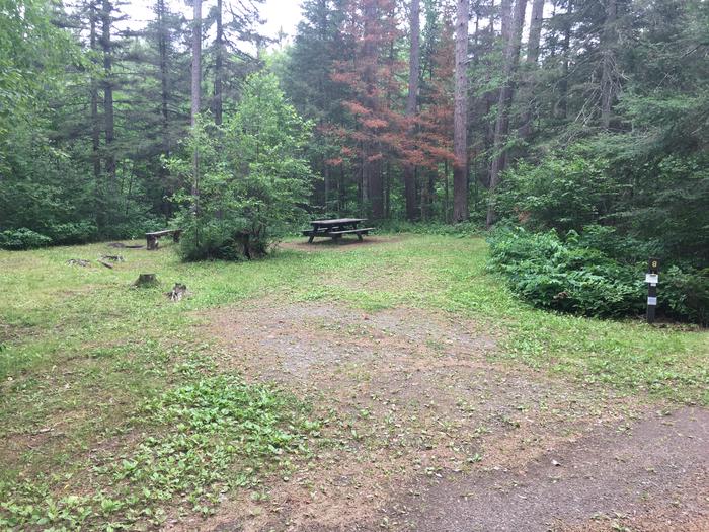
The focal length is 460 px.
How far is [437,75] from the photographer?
67.2ft

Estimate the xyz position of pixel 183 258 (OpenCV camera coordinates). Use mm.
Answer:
(-4232, -176, 11336)

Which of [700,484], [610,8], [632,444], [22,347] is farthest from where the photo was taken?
[610,8]

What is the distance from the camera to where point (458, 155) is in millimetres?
17031

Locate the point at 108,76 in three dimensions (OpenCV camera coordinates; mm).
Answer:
(-9537, -7354, 17750)

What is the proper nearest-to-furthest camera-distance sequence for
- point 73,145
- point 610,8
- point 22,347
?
point 22,347, point 610,8, point 73,145

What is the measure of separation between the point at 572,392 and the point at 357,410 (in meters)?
1.94

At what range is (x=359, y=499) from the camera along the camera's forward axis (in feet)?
8.63

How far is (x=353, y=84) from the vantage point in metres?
18.8

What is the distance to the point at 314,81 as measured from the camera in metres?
21.0

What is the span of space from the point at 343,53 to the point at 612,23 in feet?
40.0

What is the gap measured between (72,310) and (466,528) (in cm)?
612

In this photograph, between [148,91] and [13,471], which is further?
[148,91]

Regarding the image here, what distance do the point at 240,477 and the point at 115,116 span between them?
67.0 feet

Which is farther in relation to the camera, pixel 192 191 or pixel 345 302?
pixel 192 191

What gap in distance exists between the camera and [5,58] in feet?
15.0

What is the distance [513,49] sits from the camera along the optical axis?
48.7 ft

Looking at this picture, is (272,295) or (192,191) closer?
(272,295)

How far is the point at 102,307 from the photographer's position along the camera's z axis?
660 cm

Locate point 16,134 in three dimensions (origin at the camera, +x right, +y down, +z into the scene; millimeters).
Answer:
(-5908, -2303, 7996)

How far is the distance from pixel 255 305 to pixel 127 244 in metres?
10.6

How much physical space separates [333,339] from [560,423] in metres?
2.57

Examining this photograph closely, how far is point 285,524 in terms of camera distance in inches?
94.8
